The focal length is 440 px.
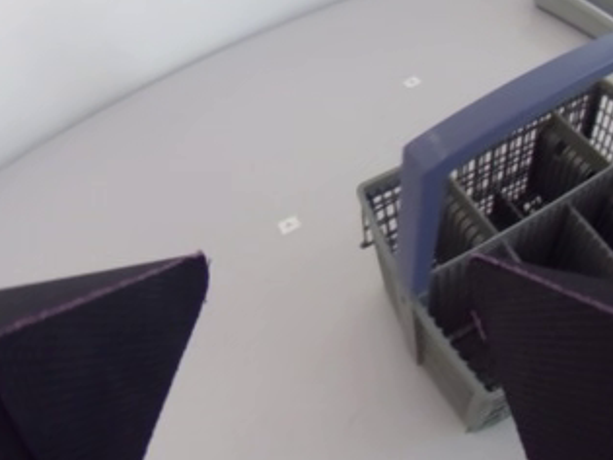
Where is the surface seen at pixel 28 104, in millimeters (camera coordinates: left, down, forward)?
(445, -179, 578)

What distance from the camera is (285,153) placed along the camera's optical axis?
0.474 metres

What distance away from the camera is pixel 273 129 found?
0.500 meters

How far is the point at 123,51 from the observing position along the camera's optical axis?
1.939ft

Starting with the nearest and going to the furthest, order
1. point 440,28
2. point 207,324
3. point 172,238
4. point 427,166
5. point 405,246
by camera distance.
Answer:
point 427,166
point 405,246
point 207,324
point 172,238
point 440,28

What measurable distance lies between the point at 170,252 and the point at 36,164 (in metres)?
0.352

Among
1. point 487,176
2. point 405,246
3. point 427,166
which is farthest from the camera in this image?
point 487,176

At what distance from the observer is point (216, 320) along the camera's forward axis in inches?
14.72

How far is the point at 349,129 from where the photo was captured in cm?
47.1

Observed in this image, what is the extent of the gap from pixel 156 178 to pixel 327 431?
346mm

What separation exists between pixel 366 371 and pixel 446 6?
53.9 cm

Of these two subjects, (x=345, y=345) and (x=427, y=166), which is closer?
(x=427, y=166)

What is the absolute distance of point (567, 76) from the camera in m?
0.145

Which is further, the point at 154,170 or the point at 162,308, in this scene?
the point at 154,170

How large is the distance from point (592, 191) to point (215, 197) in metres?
0.355

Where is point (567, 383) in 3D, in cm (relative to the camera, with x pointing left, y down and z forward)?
(-4.5, 2.9, 6.5)

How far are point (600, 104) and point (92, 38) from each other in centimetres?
64.5

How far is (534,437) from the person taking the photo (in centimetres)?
7.5

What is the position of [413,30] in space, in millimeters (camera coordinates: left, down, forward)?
(-149, -278, 560)

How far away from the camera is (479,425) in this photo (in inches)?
9.93

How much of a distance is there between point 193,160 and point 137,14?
0.264 metres

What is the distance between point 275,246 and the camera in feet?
1.326

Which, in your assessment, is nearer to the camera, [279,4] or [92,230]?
[92,230]
